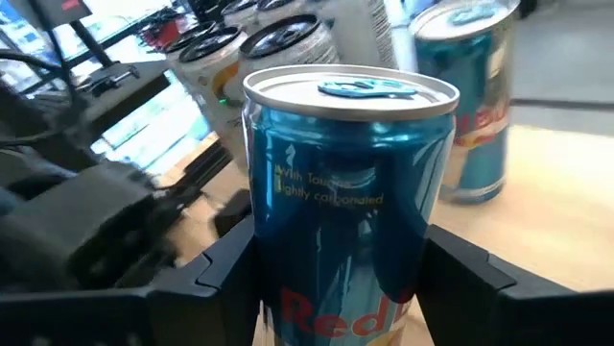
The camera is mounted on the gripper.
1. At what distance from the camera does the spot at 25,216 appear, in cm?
Estimated at 12.5 cm.
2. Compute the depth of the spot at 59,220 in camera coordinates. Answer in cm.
It's about 12.8 cm away.
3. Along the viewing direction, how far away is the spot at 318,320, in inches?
3.2 in from the camera.
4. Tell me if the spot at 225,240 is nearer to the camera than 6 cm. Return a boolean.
False
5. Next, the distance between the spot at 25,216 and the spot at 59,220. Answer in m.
~0.012 m
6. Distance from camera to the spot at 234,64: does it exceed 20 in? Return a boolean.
False
